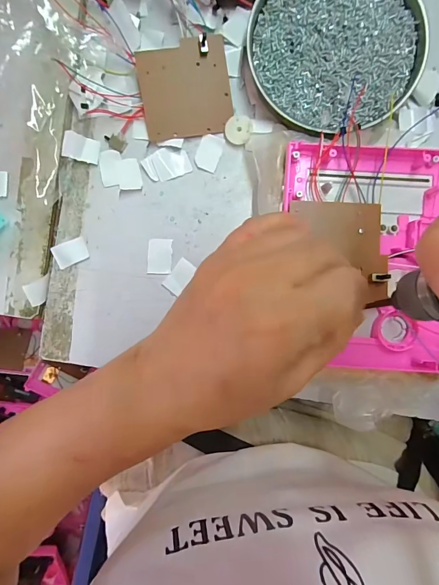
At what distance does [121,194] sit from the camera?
0.976 ft

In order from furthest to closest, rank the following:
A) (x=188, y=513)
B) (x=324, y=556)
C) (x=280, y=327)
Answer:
(x=188, y=513), (x=324, y=556), (x=280, y=327)

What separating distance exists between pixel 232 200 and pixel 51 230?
0.155 meters

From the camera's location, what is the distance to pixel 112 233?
0.300 metres

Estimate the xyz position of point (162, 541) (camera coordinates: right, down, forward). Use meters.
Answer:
(-0.032, 0.141, 0.197)

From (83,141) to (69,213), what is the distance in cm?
6.1

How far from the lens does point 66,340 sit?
305 millimetres

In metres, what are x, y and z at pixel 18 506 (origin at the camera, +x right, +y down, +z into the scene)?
(-0.111, 0.119, 0.194)

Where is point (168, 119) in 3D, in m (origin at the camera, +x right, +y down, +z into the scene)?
(-0.042, -0.144, 0.290)

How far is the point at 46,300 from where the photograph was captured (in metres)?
0.301

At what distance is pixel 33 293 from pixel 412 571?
1.014 ft

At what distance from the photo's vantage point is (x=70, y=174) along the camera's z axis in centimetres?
29.7

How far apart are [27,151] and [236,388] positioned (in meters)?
0.269

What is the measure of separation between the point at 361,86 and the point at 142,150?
0.182 meters

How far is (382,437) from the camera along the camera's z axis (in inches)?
14.29

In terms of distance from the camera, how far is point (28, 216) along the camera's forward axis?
0.292 metres

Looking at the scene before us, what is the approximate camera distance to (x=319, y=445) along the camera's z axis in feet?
1.060

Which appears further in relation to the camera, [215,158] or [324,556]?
[215,158]

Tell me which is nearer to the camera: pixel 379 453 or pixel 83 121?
pixel 83 121

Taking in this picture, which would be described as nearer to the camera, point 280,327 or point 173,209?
point 280,327

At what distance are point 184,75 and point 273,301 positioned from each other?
9.30 inches

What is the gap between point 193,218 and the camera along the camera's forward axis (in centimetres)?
30.0

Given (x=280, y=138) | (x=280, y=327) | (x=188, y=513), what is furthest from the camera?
(x=280, y=138)
